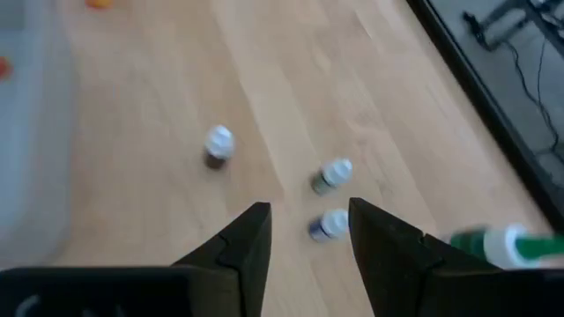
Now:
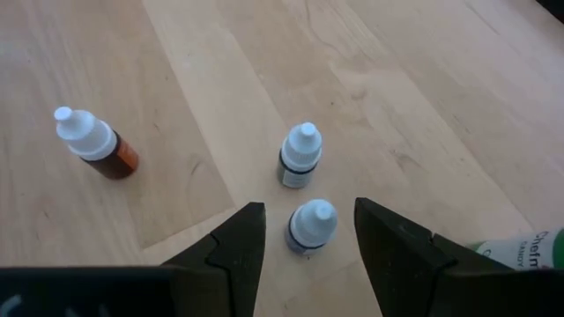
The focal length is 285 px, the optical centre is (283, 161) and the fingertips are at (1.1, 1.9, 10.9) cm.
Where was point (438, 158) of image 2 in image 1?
[401, 189]
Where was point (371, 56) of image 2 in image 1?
[370, 117]
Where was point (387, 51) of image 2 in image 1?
[379, 114]
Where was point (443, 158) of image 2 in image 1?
[404, 189]
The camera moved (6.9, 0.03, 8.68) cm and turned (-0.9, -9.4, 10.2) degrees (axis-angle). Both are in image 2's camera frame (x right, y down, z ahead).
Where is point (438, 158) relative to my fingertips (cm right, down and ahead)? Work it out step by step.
Match in image 1: (401, 189)
Lens distortion: small
Corrected for the turn = (401, 189) rotated by (0.9, 9.4, -10.2) degrees = (463, 159)
Disparity in x = 463 - 438 = 25 px
Pixels from centre = 463 - 283 = 180 px
Depth = (focal length · move right - pixels from centre · move ahead) / disparity = (285 · 6.9 - 180 · 8.68) / 25 = (1966.5 - 1562.4) / 25 = 404.1 / 25 = 16.2 cm
Right of the camera = (x - centre x) · depth / focal length = (438 - 283) · 16.2 / 285 = 8.8 cm
Down from the camera = (y - centre y) · depth / focal length = (158 - 161) · 16.2 / 285 = -0.2 cm
From the fingertips = (right, down, depth) - fingertips = (8.8, -0.2, 16.2) - (1.1, 1.9, 10.9) = (7.7, -2.1, 5.3) cm
Would the fingertips close on that exact spot? no
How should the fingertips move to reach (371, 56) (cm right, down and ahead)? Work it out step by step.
Match in image 1: (370, 117)
Lens distortion: small
Corrected for the turn = (370, 117) rotated by (0.9, 9.4, -10.2) degrees = (414, 89)
Disparity in x = 414 - 371 = 43 px
Pixels from centre = 414 - 283 = 131 px
Depth = (focal length · move right - pixels from centre · move ahead) / disparity = (285 · 6.9 - 131 · 8.68) / 43 = (1966.5 - 1137.08) / 43 = 829.42 / 43 = 19.3 cm
Right of the camera = (x - centre x) · depth / focal length = (371 - 283) · 19.3 / 285 = 6.0 cm
Down from the camera = (y - centre y) · depth / focal length = (56 - 161) · 19.3 / 285 = -7.1 cm
From the fingertips = (right, down, depth) - fingertips = (6.0, -7.1, 19.3) - (1.1, 1.9, 10.9) = (4.9, -9.0, 8.4) cm
Would the fingertips close on that exact spot? no
